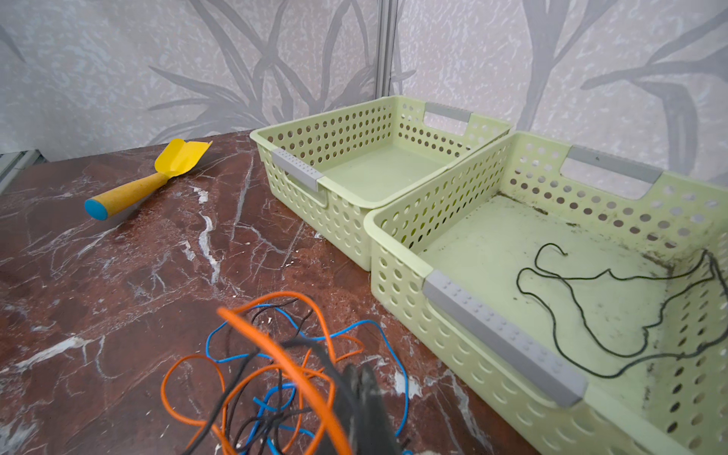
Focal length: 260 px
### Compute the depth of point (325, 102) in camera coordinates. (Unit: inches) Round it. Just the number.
26

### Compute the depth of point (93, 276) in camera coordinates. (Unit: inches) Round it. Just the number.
10

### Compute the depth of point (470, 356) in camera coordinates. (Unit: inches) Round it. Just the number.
6

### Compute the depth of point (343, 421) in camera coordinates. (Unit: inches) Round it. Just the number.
3

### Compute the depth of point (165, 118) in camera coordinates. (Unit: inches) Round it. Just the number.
20

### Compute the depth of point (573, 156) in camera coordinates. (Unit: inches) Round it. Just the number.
12

